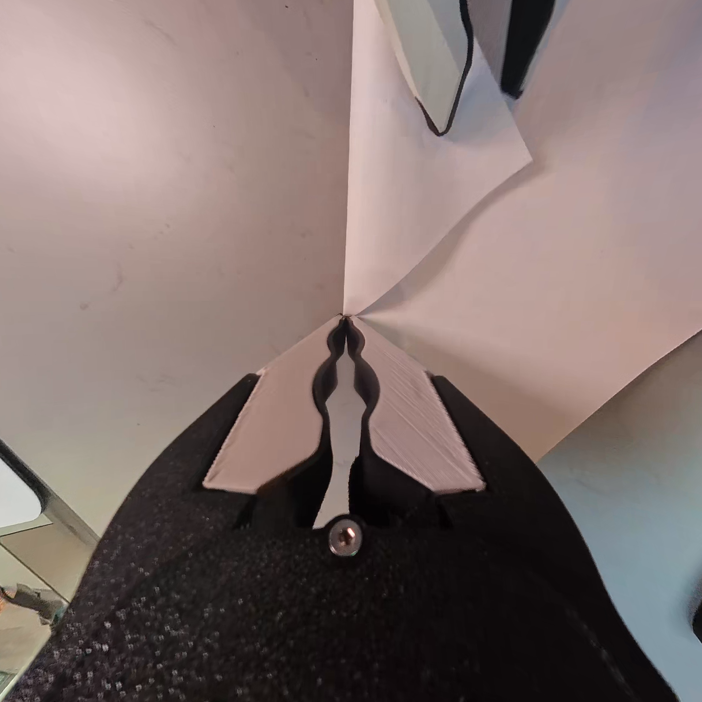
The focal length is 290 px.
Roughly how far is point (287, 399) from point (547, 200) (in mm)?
132

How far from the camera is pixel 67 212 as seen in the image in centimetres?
14.8

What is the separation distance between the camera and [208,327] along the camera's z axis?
165 mm

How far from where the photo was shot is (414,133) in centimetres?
11.9

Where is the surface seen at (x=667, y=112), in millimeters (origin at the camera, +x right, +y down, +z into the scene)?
(116, -87, 107)

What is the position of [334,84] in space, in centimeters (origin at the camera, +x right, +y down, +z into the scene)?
(-0.7, -10.5, 11.6)

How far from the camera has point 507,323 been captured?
14.5 cm

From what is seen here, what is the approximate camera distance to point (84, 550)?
0.268m

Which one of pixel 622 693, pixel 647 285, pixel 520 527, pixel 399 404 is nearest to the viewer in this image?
pixel 622 693

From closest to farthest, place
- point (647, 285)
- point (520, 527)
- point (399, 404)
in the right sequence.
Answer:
1. point (520, 527)
2. point (399, 404)
3. point (647, 285)

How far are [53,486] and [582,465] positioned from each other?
1.254ft

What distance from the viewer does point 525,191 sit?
0.123m

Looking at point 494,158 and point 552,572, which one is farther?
point 494,158

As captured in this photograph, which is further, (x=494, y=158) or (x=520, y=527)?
(x=494, y=158)

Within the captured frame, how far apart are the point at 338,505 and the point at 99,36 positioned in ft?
0.882

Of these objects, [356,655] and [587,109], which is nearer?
[356,655]

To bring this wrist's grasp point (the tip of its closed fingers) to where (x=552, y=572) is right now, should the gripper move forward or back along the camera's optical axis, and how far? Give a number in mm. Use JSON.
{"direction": "back", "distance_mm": 101}

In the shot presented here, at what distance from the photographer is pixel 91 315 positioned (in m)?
0.170

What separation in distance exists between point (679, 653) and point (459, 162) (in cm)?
38.4

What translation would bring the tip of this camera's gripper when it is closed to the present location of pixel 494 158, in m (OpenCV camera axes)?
(0.058, -0.063, -0.033)

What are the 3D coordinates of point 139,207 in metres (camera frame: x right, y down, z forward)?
(-0.103, -0.070, 0.143)

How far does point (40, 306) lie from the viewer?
0.172 metres

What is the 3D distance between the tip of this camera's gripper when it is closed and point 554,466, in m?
0.147

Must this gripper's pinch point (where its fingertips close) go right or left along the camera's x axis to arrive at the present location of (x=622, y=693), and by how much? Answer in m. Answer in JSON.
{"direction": "right", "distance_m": 0.034}

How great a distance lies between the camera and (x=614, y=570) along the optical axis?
0.656 feet

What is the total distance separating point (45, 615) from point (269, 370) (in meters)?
0.465

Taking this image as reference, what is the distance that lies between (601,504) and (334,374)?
0.195m
